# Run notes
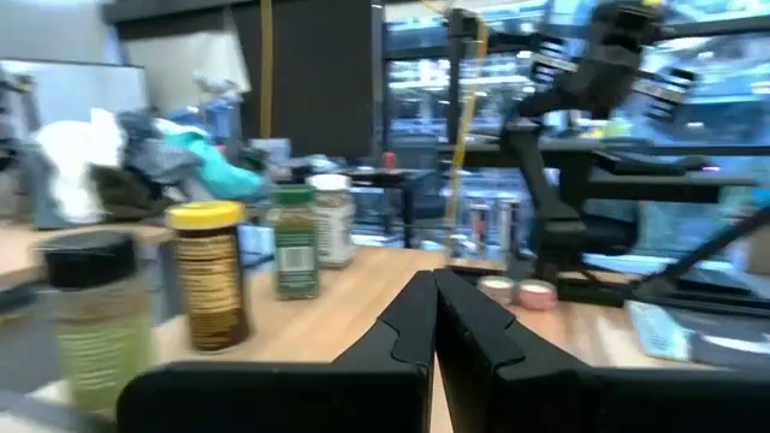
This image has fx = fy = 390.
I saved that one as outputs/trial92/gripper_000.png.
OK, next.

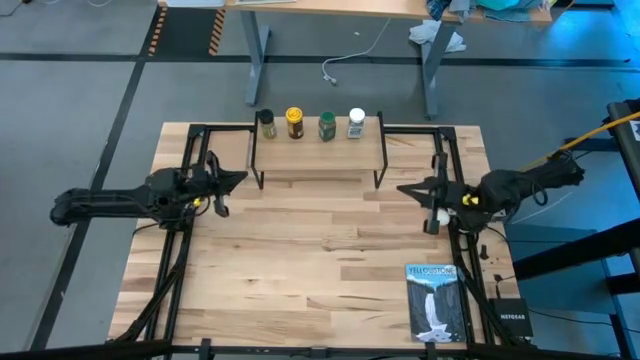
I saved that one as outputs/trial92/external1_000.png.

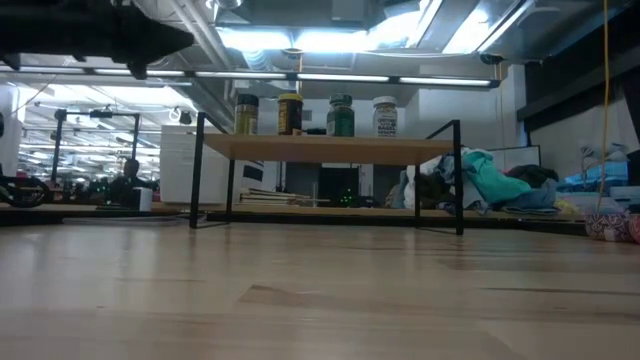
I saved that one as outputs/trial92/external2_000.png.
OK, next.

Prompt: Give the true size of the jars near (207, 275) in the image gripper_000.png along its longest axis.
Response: Approximately 110 mm.

